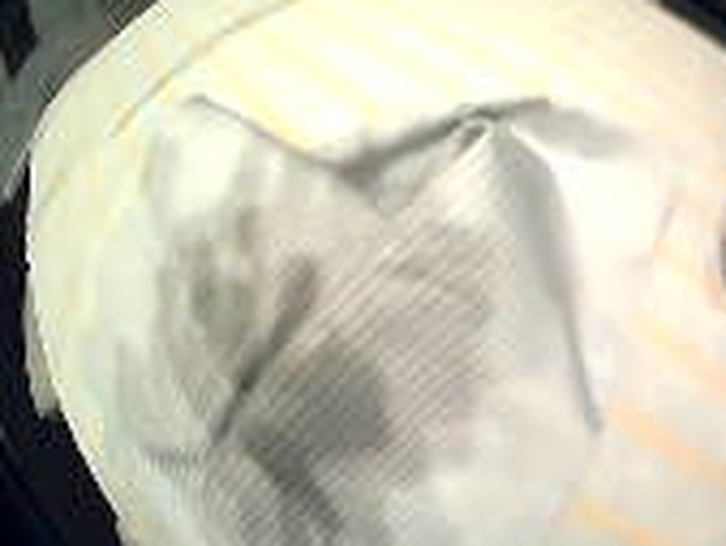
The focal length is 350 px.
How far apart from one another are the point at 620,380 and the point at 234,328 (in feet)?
0.737

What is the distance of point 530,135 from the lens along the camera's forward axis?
0.213m

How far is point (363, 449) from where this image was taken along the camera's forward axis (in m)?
0.149

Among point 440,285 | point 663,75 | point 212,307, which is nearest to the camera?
point 440,285

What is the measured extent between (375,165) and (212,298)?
5.17 inches

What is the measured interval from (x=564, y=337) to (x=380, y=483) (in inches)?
4.51

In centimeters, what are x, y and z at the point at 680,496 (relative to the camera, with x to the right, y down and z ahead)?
(18.2, 16.7, 13.7)

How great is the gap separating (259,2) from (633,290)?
0.553 metres

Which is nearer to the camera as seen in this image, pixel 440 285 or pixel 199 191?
pixel 440 285

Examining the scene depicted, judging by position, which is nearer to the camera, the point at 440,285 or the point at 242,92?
the point at 440,285

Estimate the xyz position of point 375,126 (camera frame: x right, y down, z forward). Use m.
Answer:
(0.006, -0.113, 0.264)

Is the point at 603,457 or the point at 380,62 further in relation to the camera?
the point at 380,62

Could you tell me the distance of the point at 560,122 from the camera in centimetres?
20.2

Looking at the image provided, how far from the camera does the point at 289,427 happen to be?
0.504 feet

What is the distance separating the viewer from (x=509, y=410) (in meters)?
0.147

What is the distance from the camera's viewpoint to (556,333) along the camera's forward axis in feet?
0.489

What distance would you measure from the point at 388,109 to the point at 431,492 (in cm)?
26.7

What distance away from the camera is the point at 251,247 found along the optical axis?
18.7 cm

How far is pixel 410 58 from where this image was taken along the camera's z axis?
0.293 meters

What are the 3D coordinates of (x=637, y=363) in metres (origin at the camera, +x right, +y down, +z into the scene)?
(0.168, 0.068, 0.174)

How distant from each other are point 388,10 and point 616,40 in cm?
27.9

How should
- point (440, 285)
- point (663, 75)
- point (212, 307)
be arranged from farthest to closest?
point (663, 75)
point (212, 307)
point (440, 285)

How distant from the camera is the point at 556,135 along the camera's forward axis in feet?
0.678
